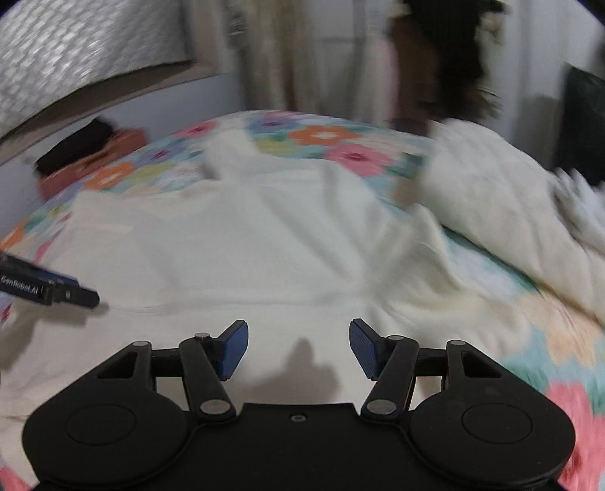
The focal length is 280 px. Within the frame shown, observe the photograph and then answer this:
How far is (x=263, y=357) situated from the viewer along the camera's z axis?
21.7 centimetres

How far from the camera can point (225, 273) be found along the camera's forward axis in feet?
0.97

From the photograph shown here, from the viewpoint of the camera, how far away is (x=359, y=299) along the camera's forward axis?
0.26 meters

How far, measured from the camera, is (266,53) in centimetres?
107.3

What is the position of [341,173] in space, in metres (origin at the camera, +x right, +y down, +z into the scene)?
(0.070, -0.152, 0.444)

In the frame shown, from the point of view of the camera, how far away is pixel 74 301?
0.20 m

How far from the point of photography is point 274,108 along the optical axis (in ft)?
4.10

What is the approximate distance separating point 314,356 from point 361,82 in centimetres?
106.8

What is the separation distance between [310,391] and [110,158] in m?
0.97

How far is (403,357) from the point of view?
3.22 inches

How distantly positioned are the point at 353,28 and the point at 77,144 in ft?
4.48

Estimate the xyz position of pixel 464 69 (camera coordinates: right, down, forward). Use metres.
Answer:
(0.570, -0.677, 0.675)

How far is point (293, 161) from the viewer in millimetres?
500

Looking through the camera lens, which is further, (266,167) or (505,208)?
(266,167)

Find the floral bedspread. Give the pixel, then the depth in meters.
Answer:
[333,139], 0.659 meters

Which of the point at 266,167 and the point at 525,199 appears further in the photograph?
the point at 266,167

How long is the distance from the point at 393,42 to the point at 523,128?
702mm

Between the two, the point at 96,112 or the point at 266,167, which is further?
the point at 96,112
